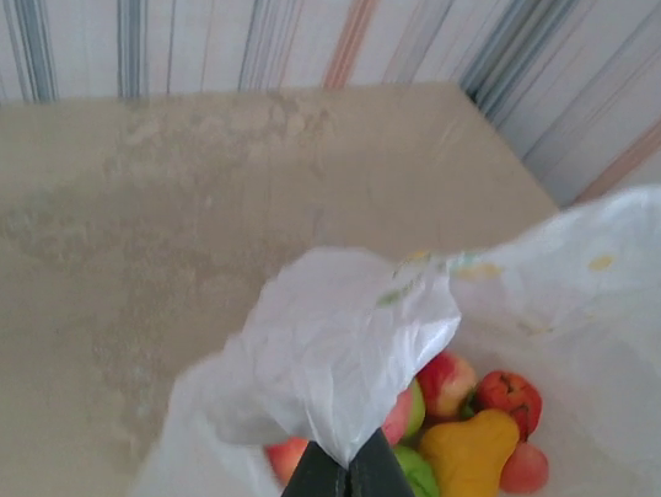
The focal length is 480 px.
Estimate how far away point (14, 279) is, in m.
0.368
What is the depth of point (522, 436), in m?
0.348
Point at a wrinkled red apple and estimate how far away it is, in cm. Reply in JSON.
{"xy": [525, 473], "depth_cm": 33.7}
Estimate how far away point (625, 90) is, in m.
0.643
